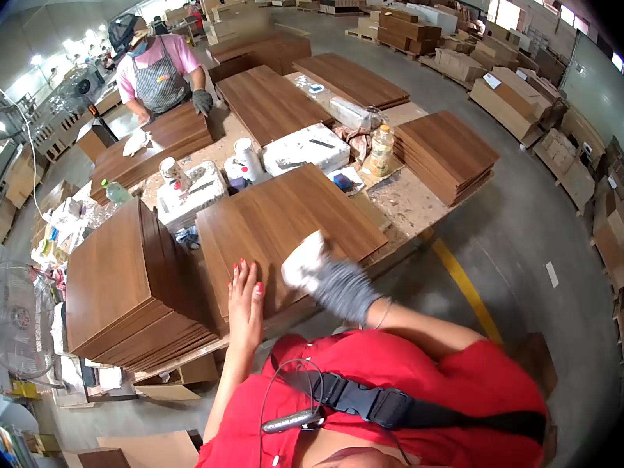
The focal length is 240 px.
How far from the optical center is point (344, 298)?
0.404 m

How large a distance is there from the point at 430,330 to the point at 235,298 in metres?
0.361

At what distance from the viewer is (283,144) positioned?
85.7 centimetres

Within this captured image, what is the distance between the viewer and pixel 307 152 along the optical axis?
2.673 feet

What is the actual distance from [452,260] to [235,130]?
1.784 m

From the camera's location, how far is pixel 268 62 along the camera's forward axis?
1.814m

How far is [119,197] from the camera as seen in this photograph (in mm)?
837

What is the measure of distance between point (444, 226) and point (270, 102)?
1562 mm

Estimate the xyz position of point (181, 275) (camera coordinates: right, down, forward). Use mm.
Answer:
(-362, 117, 591)

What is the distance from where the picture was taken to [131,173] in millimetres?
889

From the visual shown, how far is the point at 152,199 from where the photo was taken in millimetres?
933

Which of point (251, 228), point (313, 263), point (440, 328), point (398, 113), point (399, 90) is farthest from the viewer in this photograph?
point (399, 90)

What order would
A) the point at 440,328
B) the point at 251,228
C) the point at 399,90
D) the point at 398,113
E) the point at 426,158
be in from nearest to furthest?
1. the point at 440,328
2. the point at 251,228
3. the point at 426,158
4. the point at 398,113
5. the point at 399,90

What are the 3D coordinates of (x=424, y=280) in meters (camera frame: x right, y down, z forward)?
(0.808, 0.331, 1.565)

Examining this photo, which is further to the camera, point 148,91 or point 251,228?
point 148,91

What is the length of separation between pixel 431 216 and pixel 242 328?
700 millimetres

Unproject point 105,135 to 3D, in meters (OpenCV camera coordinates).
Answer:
(-1.952, -0.963, 1.496)

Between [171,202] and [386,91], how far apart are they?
124.5 centimetres

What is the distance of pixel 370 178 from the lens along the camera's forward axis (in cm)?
86.6

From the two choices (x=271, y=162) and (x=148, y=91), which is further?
(x=148, y=91)

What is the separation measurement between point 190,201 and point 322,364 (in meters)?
0.713

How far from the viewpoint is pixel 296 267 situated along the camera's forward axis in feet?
1.516

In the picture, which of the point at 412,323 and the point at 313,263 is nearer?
the point at 412,323
